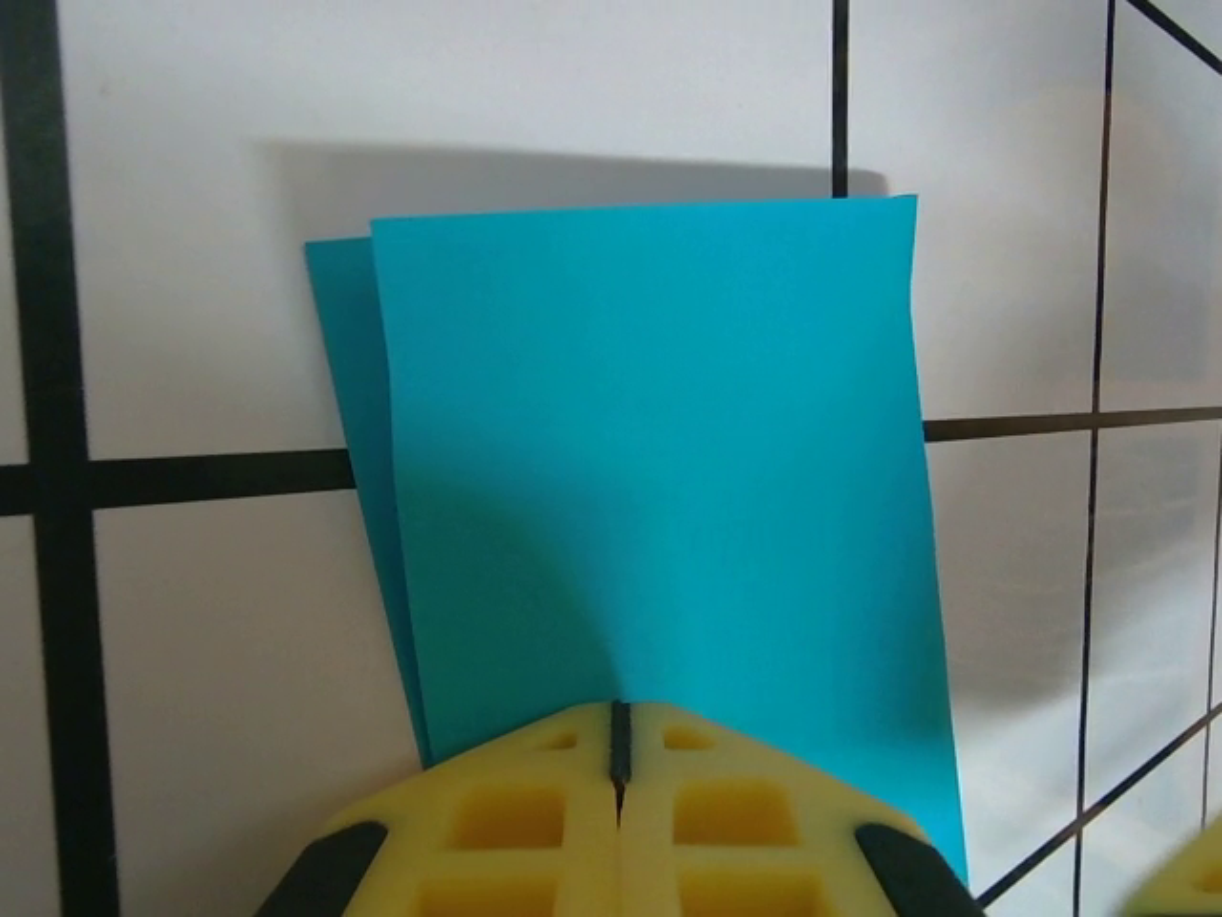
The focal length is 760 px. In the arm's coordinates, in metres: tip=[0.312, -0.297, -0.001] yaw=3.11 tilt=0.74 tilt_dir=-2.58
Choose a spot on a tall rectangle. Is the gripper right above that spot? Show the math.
Tall rectangle: at (650, 478)
Spot straight below the gripper: (618, 738)
Gap right in the image ≈ 0.000 m
Gap up in the image ≈ 0.033 m
Image right, in the arm's axes = (cos(yaw), sin(yaw)) = (cos(3.11), sin(3.11)) = (-1.000, 0.032)
Image up, in the arm's axes = (-sin(yaw), cos(yaw)) = (-0.032, -1.000)
Move = gap right × image right + gap up × image up = 0.000 × (-1.000, 0.032) + 0.033 × (-0.032, -1.000) = (-0.001, -0.033) m
Goal = tip + move = (0.312, -0.297) + (-0.001, -0.033) = (0.311, -0.330) m
Distance to move = √((-0.001)² + (-0.033)²) = 0.033 m
Lined up (within 0.02 m)? 0.033 ≥ 0.02, so no
